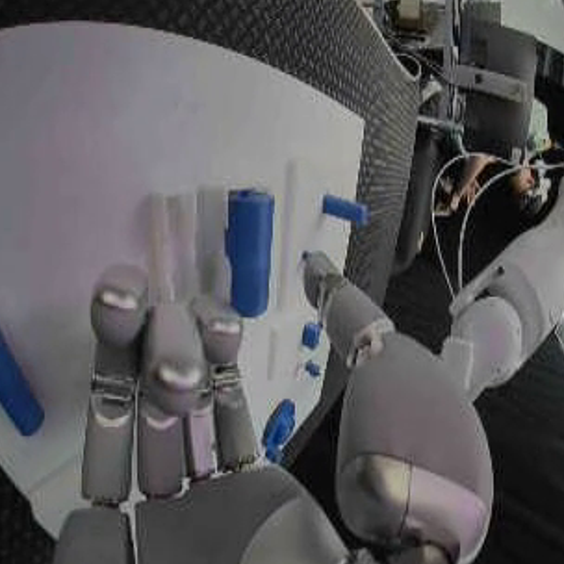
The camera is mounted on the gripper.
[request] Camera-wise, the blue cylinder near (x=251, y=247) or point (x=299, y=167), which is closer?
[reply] The blue cylinder near (x=251, y=247).
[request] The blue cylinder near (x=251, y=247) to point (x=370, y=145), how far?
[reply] 282 millimeters.
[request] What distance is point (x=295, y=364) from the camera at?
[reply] 299 millimeters.
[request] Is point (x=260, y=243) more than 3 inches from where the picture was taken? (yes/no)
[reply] Yes.
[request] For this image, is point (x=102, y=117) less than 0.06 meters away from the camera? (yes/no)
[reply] No.
